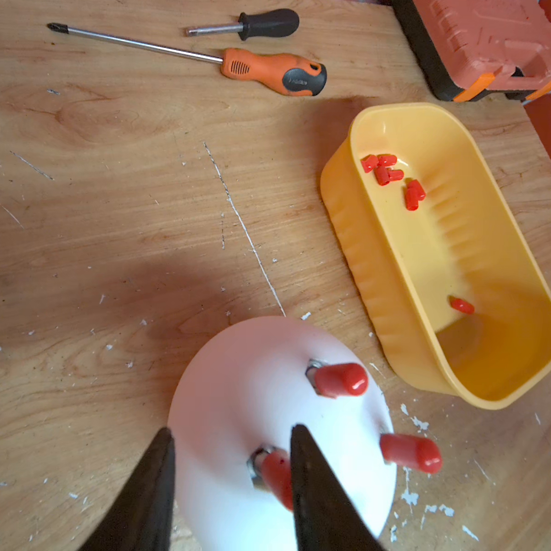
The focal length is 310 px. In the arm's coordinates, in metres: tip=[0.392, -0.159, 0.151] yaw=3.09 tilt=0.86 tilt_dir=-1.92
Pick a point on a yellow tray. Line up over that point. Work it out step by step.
Yellow tray: pixel (446, 249)
Where the gripper would land: (200, 426)
Error right in the picture ≈ 0.296 m
Error up in the picture ≈ 0.146 m
Picture right, in the arm's axes = (cos(yaw), sin(yaw)) = (cos(3.09), sin(3.09)) = (-0.999, 0.052)
Picture up, in the arm's axes = (-sin(yaw), cos(yaw)) = (-0.052, -0.999)
Move = error right * picture right + error up * picture up = 0.296 * (-0.999, 0.052) + 0.146 * (-0.052, -0.999) = (-0.303, -0.130) m
Goal = tip + move = (0.392, -0.159) + (-0.303, -0.130) = (0.089, -0.289) m
Distance to move = sqrt((-0.303)^2 + (-0.130)^2) = 0.330 m
Lined up before the move (within 0.02 m)? 0.330 >= 0.02, so no
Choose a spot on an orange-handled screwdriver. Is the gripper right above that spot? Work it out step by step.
Orange-handled screwdriver: pixel (287, 73)
Where the gripper would land: (200, 426)
Error right in the picture ≈ 0.093 m
Error up in the picture ≈ 0.285 m
Picture right, in the arm's axes = (cos(yaw), sin(yaw)) = (cos(3.09), sin(3.09)) = (-0.999, 0.052)
Picture up, in the arm's axes = (-sin(yaw), cos(yaw)) = (-0.052, -0.999)
Move = error right * picture right + error up * picture up = 0.093 * (-0.999, 0.052) + 0.285 * (-0.052, -0.999) = (-0.108, -0.280) m
Goal = tip + move = (0.392, -0.159) + (-0.108, -0.280) = (0.284, -0.439) m
Distance to move = sqrt((-0.108)^2 + (-0.280)^2) = 0.300 m
Lined up (within 0.02 m)? 0.300 >= 0.02, so no
